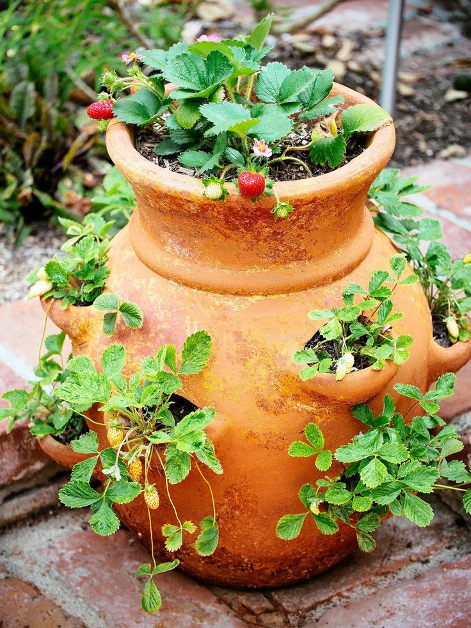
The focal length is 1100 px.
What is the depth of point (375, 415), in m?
1.070
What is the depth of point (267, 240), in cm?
101.9
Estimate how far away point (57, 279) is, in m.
1.127
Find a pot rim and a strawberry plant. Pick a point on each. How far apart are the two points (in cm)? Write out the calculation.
Pot rim: pixel (290, 187), depth: about 98.8 cm
Strawberry plant: pixel (235, 111), depth: about 100.9 cm
Offset in the image plane: about 8.8 cm
Depth offset = 100.9 - 98.8 = 2.1 cm
Straight-line distance = sqrt(offset in the image plane^2 + depth offset^2) = sqrt(8.8^2 + 2.1^2) = 9.0 cm
